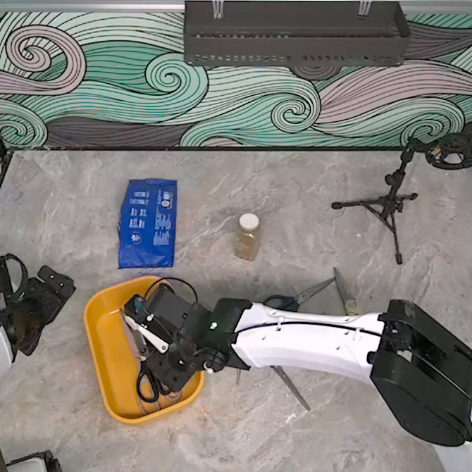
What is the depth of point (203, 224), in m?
1.10
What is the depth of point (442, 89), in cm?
116.0
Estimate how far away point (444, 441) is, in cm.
50.8
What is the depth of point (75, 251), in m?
1.05
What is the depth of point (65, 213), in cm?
112.2
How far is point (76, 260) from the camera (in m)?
1.04
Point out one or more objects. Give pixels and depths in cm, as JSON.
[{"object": "black mini tripod stand", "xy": [446, 151], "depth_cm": 88.2}]
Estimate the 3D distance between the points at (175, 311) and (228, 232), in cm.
42.3
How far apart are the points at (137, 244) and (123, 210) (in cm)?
9.0
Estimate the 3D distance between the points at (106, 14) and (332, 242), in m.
0.65
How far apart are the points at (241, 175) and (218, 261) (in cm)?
24.1
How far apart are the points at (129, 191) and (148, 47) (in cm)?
30.9
